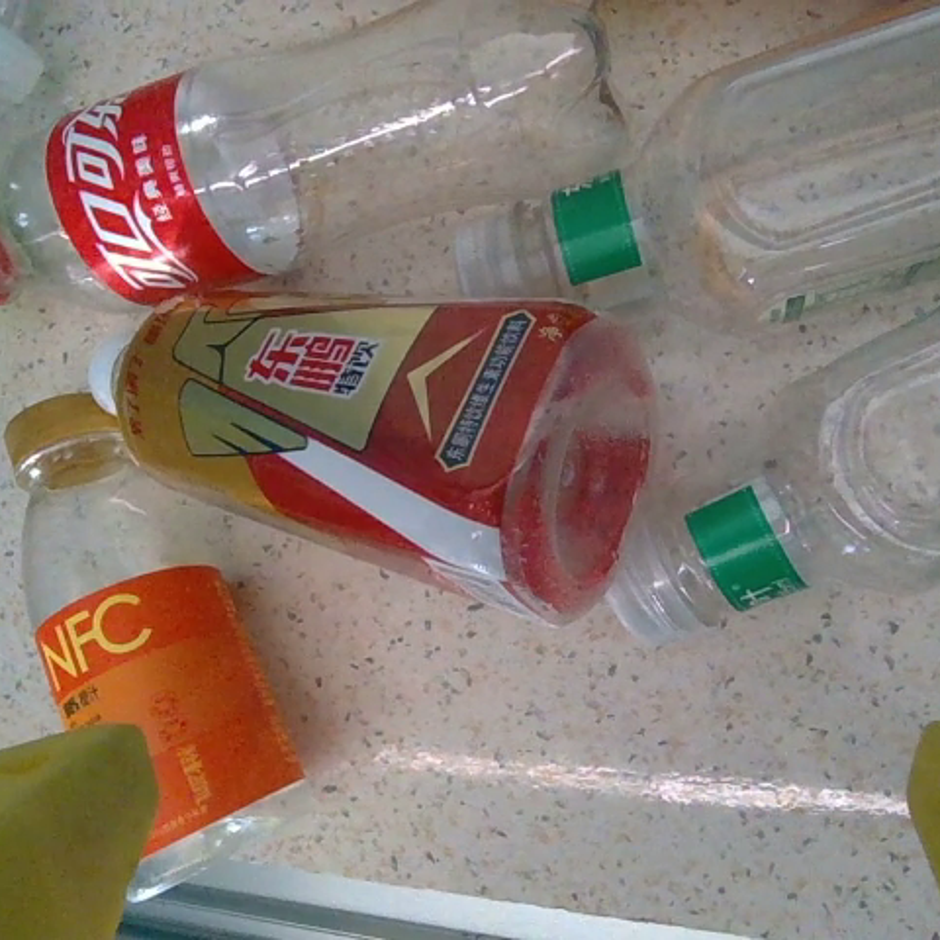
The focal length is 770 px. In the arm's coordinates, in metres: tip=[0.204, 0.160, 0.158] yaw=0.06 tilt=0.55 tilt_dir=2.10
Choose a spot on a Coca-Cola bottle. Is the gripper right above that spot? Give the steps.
Coca-Cola bottle: at (143, 177)
Spot straight below the gripper: (639, 619)
Error right in the picture ≈ -0.132 m
Error up in the picture ≈ 0.121 m
Picture right, in the arm's axes = (cos(yaw), sin(yaw)) = (cos(0.06), sin(0.06)) = (0.998, 0.060)
Picture up, in the arm's axes = (-sin(yaw), cos(yaw)) = (-0.060, 0.998)
Move = error right * picture right + error up * picture up = -0.132 * (0.998, 0.060) + 0.121 * (-0.060, 0.998) = (-0.139, 0.113) m
Target = tip + move = (0.204, 0.160) + (-0.139, 0.113) = (0.065, 0.273) m
Length of the move = sqrt((-0.139)^2 + 0.113^2) = 0.179 m
Lined up (within 0.02 m)? 0.179 >= 0.02, so no
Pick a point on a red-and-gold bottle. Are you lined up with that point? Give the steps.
Red-and-gold bottle: at (357, 422)
Spot straight below the gripper: (639, 619)
Error right in the picture ≈ -0.053 m
Error up in the picture ≈ 0.048 m
Picture right, in the arm's axes = (cos(yaw), sin(yaw)) = (cos(0.06), sin(0.06)) = (0.998, 0.060)
Picture up, in the arm's axes = (-sin(yaw), cos(yaw)) = (-0.060, 0.998)
Move = error right * picture right + error up * picture up = -0.053 * (0.998, 0.060) + 0.048 * (-0.060, 0.998) = (-0.056, 0.045) m
Target = tip + move = (0.204, 0.160) + (-0.056, 0.045) = (0.148, 0.205) m
Length of the move = sqrt((-0.056)^2 + 0.045^2) = 0.072 m
Lined up (within 0.02 m)? 0.072 >= 0.02, so no
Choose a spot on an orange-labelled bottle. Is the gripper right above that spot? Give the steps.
Orange-labelled bottle: at (134, 674)
Spot straight below the gripper: (639, 619)
Error right in the picture ≈ -0.140 m
Error up in the picture ≈ -0.019 m
Picture right, in the arm's axes = (cos(yaw), sin(yaw)) = (cos(0.06), sin(0.06)) = (0.998, 0.060)
Picture up, in the arm's axes = (-sin(yaw), cos(yaw)) = (-0.060, 0.998)
Move = error right * picture right + error up * picture up = -0.140 * (0.998, 0.060) + (-0.019) * (-0.060, 0.998) = (-0.139, -0.027) m
Target = tip + move = (0.204, 0.160) + (-0.139, -0.027) = (0.065, 0.133) m
Length of the move = sqrt((-0.139)^2 + (-0.027)^2) = 0.142 m
Lined up (within 0.02 m)? 0.142 >= 0.02, so no
